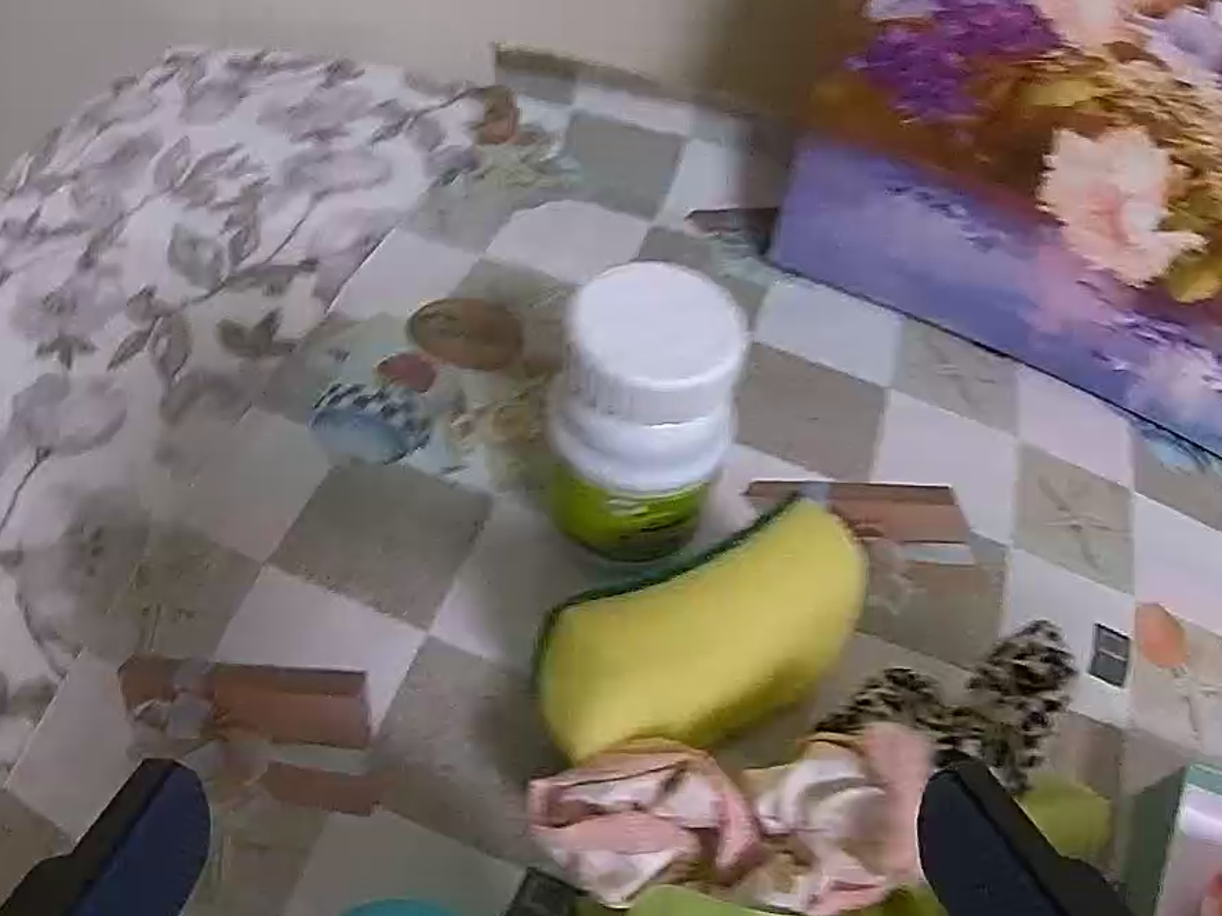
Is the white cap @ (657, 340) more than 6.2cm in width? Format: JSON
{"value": false}
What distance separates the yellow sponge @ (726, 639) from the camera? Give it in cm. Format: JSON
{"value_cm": 22.3}
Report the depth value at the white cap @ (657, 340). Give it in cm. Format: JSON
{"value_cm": 22.7}
